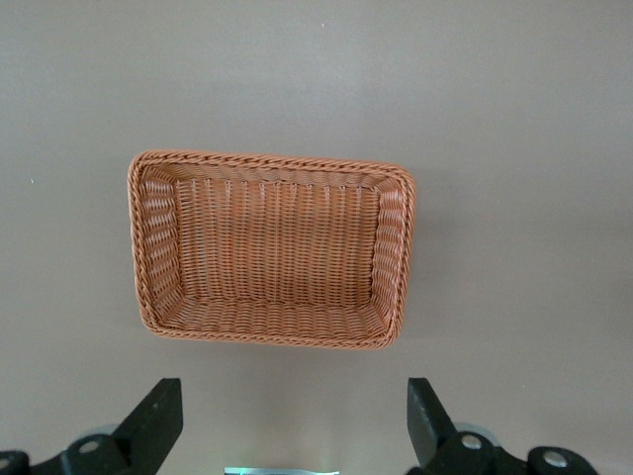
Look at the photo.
the brown basket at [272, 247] in-plane TCP correction (centimetres): left 5.5, then up 2.2
forward TCP travel left to the brown basket (centimetres): 36.8
